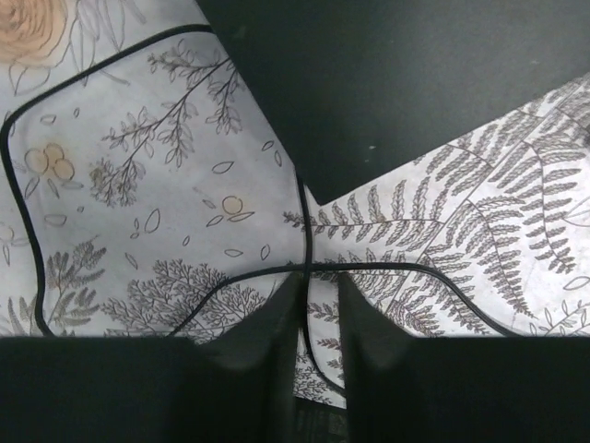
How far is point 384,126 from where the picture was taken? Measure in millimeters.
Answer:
approx. 101 millimeters
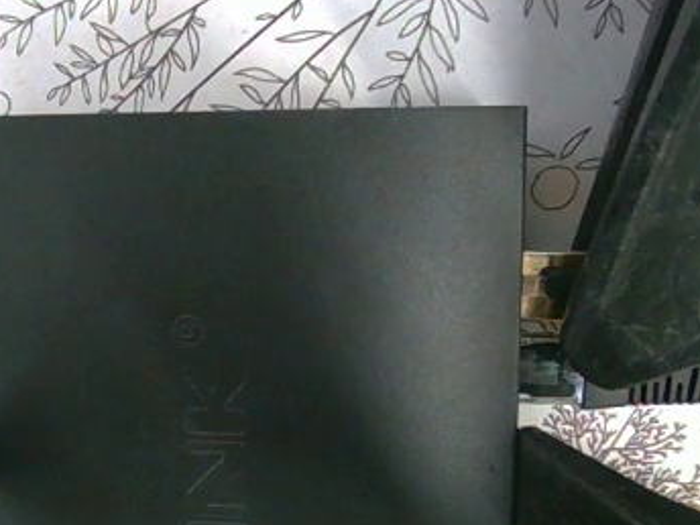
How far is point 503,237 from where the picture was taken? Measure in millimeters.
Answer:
approx. 138 millimeters
